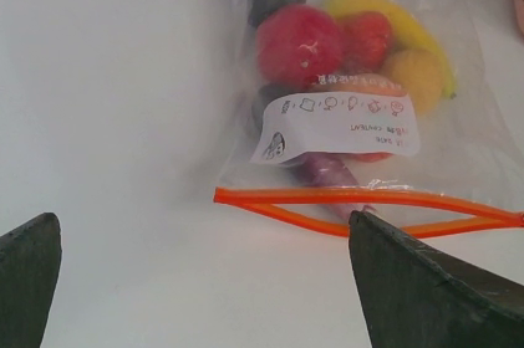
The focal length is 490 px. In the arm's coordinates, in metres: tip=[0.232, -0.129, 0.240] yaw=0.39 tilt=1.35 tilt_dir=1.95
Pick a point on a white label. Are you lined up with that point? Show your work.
White label: pixel (330, 121)
Spot straight below the gripper: (192, 335)
Gap right in the image ≈ 0.098 m
Gap up in the image ≈ 0.138 m
Image right, in the arm's axes = (cos(yaw), sin(yaw)) = (cos(0.39), sin(0.39)) = (0.925, 0.380)
Image up, in the arm's axes = (-sin(yaw), cos(yaw)) = (-0.380, 0.925)
Move = gap right × image right + gap up × image up = 0.098 × (0.925, 0.380) + 0.138 × (-0.380, 0.925) = (0.038, 0.165) m
Target = tip + move = (0.232, -0.129) + (0.038, 0.165) = (0.270, 0.036) m
Distance to move = √(0.038² + 0.165²) = 0.169 m
Lined up (within 0.02 m)? 0.169 ≥ 0.02, so no
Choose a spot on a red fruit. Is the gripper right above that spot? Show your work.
Red fruit: pixel (300, 40)
Spot straight below the gripper: (192, 335)
Gap right in the image ≈ 0.085 m
Gap up in the image ≈ 0.223 m
Image right, in the arm's axes = (cos(yaw), sin(yaw)) = (cos(0.39), sin(0.39)) = (0.925, 0.380)
Image up, in the arm's axes = (-sin(yaw), cos(yaw)) = (-0.380, 0.925)
Move = gap right × image right + gap up × image up = 0.085 × (0.925, 0.380) + 0.223 × (-0.380, 0.925) = (-0.006, 0.239) m
Target = tip + move = (0.232, -0.129) + (-0.006, 0.239) = (0.226, 0.110) m
Distance to move = √((-0.006)² + 0.239²) = 0.239 m
Lined up (within 0.02 m)? 0.239 ≥ 0.02, so no
